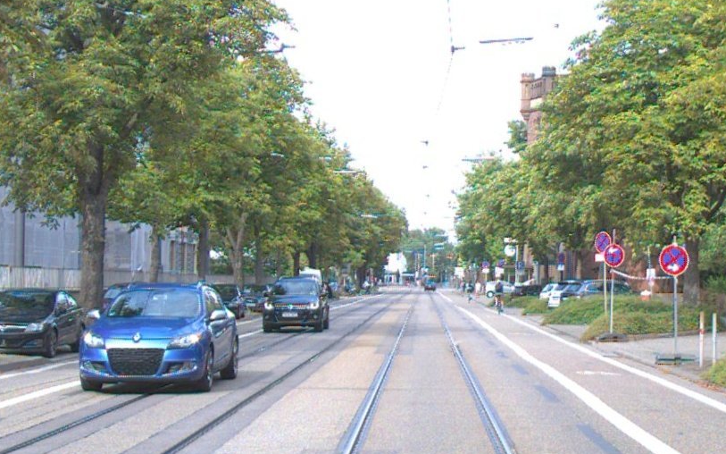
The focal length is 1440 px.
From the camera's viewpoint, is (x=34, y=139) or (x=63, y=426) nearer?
(x=63, y=426)

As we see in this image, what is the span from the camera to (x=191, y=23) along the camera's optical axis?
1361 inches

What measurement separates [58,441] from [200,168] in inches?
1369

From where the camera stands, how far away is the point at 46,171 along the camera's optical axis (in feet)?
117

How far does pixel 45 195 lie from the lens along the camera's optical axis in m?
35.2

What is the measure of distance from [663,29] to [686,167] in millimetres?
3989

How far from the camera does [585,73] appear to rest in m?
43.5

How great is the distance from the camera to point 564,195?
69411 millimetres

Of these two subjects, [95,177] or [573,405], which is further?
[95,177]

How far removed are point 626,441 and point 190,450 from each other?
14.1ft

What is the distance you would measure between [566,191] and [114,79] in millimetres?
38703

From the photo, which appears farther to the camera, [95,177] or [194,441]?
[95,177]

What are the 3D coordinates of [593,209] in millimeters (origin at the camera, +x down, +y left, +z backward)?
(-769, -10773, -66928)

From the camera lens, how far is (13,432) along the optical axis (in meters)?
14.8

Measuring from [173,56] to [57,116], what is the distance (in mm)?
2991

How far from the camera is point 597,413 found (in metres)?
17.4

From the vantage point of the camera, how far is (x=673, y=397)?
2036cm

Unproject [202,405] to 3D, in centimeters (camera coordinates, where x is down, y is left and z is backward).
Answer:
(210, 199, -1793)

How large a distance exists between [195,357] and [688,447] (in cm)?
842

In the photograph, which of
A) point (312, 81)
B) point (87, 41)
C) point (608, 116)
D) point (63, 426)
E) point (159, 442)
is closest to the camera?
point (159, 442)

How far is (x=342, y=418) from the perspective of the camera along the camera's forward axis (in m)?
16.1

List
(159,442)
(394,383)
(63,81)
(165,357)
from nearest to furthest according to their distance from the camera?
(159,442)
(165,357)
(394,383)
(63,81)

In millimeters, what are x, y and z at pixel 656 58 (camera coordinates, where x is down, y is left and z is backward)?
(-4729, -8646, -42193)
